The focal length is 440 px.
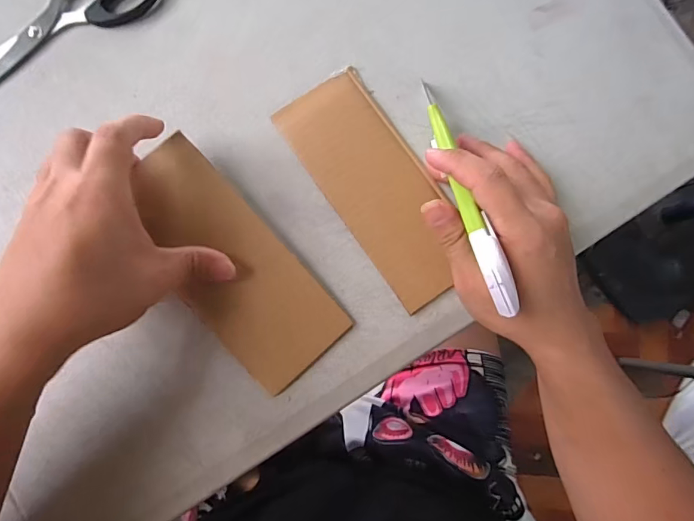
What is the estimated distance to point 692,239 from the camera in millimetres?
1132

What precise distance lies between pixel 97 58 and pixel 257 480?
41.0 cm

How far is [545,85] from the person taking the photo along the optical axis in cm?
35.0

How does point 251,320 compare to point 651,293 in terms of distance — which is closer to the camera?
point 251,320

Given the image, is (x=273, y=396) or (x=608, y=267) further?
(x=608, y=267)

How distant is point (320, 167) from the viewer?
12.58 inches

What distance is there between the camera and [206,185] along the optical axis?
0.983ft

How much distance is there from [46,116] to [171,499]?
0.282 m

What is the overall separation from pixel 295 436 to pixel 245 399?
4.2 cm

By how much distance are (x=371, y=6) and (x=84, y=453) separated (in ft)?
1.272

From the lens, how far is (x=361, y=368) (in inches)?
12.02

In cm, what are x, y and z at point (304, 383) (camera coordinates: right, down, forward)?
(-3.0, 8.5, 30.2)

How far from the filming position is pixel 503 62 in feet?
1.134

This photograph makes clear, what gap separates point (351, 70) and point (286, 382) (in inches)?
9.36

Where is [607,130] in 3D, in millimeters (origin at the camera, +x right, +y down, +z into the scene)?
(210, -105, 353)

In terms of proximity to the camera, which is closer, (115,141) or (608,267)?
(115,141)

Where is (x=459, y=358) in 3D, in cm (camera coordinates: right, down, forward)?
(13.2, 11.5, 51.4)

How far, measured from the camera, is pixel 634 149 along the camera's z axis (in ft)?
1.153

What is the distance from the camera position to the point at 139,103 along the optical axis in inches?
12.83

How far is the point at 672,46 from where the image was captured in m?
0.361

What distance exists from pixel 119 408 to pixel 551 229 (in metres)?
0.300

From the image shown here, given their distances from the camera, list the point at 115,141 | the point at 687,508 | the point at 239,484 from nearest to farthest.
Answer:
the point at 115,141 → the point at 687,508 → the point at 239,484

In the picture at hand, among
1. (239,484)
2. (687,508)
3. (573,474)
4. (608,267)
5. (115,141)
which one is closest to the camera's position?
(115,141)
